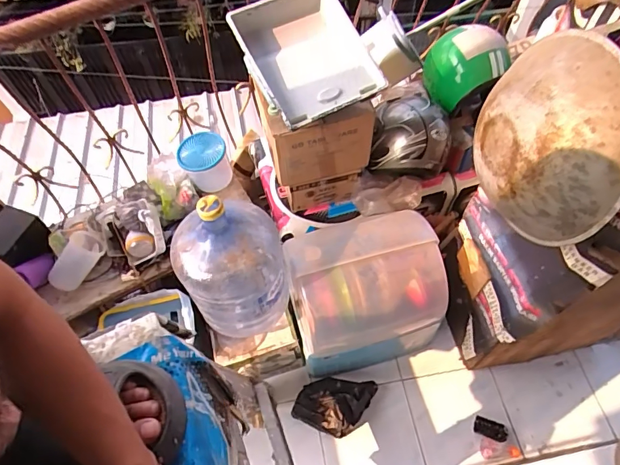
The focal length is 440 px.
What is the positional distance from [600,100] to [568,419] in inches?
46.01

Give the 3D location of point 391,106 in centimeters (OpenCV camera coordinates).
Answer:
(24.0, -37.1, 128.3)

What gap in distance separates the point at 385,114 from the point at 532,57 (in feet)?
2.005

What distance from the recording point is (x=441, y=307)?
124.4 centimetres

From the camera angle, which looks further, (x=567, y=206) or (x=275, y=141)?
(x=275, y=141)

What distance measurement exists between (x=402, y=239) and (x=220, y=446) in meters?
0.782

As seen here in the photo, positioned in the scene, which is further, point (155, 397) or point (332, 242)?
point (332, 242)

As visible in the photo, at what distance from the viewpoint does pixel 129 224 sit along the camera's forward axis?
119.1 centimetres

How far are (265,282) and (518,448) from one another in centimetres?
95.3

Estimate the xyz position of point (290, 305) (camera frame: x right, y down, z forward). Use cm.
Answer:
(-5.7, 21.8, 129.4)

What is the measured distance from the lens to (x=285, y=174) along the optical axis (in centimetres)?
125.3

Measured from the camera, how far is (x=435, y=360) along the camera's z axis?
147.7 cm

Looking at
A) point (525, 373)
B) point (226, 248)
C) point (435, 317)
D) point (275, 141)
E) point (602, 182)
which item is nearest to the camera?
point (602, 182)

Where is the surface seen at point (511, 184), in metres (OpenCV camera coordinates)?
(0.320, -0.077, 0.690)

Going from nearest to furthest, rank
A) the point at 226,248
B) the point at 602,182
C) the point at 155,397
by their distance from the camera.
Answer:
the point at 155,397 → the point at 602,182 → the point at 226,248

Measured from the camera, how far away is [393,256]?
46.27 inches

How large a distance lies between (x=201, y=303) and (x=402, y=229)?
1.884 feet

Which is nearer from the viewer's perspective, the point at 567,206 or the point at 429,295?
the point at 567,206

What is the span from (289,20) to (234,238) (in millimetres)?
590

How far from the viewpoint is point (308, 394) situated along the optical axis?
1381mm

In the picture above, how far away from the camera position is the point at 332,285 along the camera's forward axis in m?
1.168

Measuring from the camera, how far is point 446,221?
1.532 m

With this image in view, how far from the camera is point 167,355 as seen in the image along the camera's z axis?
521 mm
